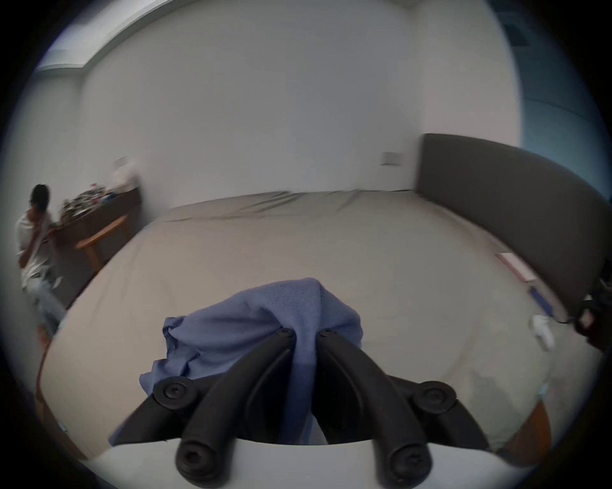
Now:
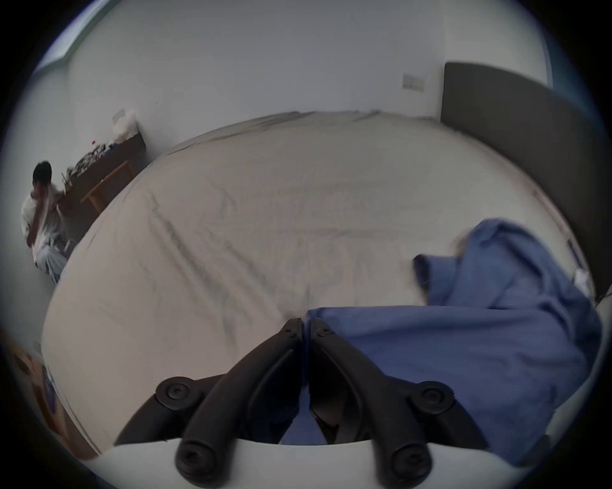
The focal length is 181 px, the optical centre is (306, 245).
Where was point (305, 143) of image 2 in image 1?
[299, 243]
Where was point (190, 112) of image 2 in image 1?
[187, 179]
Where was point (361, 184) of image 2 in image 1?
[349, 299]
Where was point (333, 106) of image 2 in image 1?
[319, 187]
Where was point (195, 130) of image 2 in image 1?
[191, 198]
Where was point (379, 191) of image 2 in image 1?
[362, 305]
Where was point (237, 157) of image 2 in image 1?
[240, 254]
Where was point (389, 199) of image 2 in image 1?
[369, 313]
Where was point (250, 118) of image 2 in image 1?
[243, 194]
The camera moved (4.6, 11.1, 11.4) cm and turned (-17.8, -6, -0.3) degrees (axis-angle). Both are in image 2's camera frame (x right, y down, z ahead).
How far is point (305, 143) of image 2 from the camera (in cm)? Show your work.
Match in image 1: (299, 243)
Lens distortion: too large to triangulate
Depth by eye ≈ 51.2 cm
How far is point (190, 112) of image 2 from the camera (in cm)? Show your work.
Match in image 1: (187, 179)
Lens distortion: too large to triangulate
Depth by eye ≈ 83.7 cm
